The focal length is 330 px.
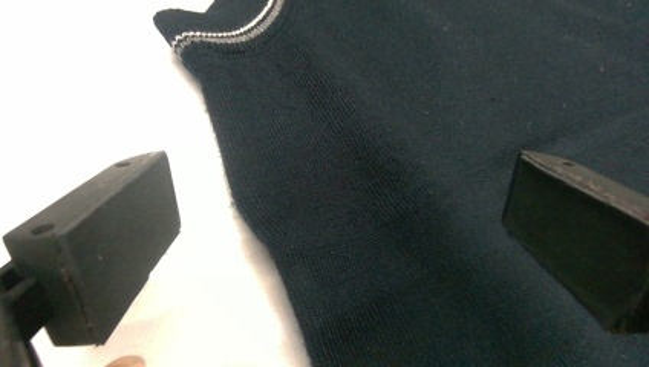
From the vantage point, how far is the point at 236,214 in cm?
11.9

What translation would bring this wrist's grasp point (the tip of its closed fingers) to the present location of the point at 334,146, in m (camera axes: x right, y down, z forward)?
(-0.001, -0.010, 0.025)

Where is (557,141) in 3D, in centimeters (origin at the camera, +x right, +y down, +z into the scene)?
(11.4, -2.1, 16.1)

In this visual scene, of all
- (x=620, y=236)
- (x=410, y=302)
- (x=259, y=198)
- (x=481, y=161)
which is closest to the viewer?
(x=620, y=236)

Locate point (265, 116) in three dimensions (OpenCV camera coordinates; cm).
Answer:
(-2.4, -2.7, 13.4)

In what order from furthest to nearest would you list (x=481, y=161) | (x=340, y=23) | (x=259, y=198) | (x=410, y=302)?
(x=340, y=23) → (x=481, y=161) → (x=259, y=198) → (x=410, y=302)

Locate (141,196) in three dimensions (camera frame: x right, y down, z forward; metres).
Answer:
(-0.041, 0.003, 0.075)

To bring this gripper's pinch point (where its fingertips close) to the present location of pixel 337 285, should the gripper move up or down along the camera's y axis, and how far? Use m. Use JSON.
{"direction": "down", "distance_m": 0.038}

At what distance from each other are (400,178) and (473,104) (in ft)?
0.217

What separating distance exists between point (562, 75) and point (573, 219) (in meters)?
0.164

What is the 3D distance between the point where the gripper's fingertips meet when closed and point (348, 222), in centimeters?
2.2

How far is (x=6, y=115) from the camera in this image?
0.121 m

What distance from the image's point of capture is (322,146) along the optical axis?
13.2cm

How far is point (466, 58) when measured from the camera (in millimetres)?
182

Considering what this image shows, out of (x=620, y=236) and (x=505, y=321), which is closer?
(x=620, y=236)

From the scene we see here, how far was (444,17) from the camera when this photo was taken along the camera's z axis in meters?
0.199

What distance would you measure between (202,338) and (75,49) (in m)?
0.131

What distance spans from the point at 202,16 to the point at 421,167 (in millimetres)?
124

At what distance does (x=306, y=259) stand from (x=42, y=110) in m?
0.114

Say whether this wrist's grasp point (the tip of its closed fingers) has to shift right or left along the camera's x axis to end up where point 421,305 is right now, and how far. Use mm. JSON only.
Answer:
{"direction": "right", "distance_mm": 22}

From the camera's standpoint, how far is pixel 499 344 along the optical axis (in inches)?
3.66

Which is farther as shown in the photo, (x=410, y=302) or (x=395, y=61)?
(x=395, y=61)

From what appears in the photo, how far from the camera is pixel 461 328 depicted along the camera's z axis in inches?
3.66

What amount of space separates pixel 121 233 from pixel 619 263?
0.097 m

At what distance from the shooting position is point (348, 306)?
0.346 ft

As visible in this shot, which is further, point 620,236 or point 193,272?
point 193,272

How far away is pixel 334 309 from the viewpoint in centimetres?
10.5
